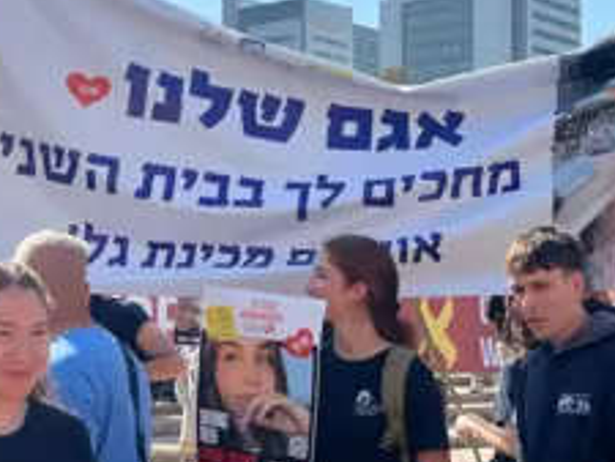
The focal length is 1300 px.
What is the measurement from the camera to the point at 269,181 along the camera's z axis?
478cm

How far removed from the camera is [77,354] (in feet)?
13.1

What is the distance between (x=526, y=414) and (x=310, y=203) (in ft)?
3.94

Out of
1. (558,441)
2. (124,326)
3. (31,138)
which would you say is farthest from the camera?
(124,326)

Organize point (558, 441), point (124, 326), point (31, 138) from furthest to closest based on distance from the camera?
point (124, 326) → point (31, 138) → point (558, 441)

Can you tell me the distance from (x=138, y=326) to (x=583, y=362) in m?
2.26

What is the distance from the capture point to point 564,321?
3.93 metres

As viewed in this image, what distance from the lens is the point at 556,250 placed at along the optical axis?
3.95 metres

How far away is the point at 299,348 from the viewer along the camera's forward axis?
3804mm

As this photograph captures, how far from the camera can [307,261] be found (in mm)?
4727

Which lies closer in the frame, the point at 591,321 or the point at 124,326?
the point at 591,321

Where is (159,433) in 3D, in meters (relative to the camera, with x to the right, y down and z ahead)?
(-1.69, 2.34, 15.21)

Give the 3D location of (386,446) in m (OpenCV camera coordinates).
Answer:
(0.24, 0.65, 3.91)

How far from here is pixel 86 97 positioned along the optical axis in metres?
4.62

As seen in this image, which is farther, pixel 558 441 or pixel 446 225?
pixel 446 225

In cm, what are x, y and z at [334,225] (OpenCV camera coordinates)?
(10, -2, 476)

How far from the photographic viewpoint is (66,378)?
3.92 metres

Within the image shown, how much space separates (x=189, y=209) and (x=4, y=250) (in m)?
0.64

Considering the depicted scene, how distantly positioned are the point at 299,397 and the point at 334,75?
4.83ft

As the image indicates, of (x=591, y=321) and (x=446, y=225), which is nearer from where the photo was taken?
(x=591, y=321)

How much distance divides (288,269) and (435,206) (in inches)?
23.9

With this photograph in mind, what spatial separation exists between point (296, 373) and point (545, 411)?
779 millimetres

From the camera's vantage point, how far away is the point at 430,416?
12.8ft
